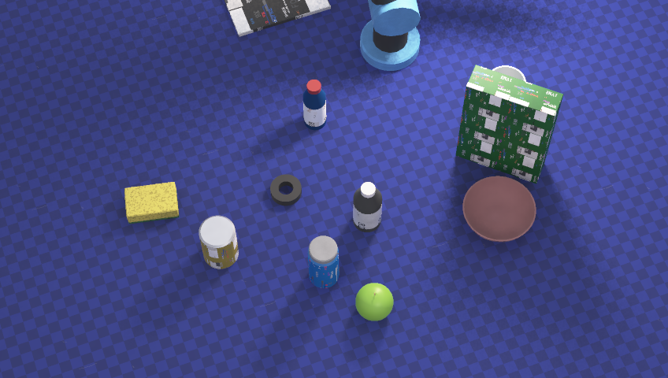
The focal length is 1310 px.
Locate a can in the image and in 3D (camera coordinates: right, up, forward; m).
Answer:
(218, 242), at (-0.233, -0.107, 2.649)

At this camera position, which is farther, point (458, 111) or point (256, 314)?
point (458, 111)

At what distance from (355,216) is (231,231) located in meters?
0.267

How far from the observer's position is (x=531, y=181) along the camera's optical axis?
2.831m

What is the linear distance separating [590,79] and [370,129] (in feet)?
1.685

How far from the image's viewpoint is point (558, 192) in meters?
2.822

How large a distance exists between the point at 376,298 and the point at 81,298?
24.14 inches

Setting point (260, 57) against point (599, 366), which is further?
point (260, 57)

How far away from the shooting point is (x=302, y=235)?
277.7 centimetres

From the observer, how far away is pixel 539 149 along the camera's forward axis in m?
2.708

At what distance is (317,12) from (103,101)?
53.5 cm

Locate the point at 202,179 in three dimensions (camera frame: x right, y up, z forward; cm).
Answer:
(-28.4, 2.1, 284.2)

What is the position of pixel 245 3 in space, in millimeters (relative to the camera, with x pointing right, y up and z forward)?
(-206, 431, 3047)

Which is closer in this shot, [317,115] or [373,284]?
[373,284]

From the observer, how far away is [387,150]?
9.424 ft

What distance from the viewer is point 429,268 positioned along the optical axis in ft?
8.988

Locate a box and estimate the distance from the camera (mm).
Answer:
(507, 124), 2674 mm

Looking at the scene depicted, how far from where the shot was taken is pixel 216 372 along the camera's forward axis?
2635mm

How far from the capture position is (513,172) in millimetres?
2829
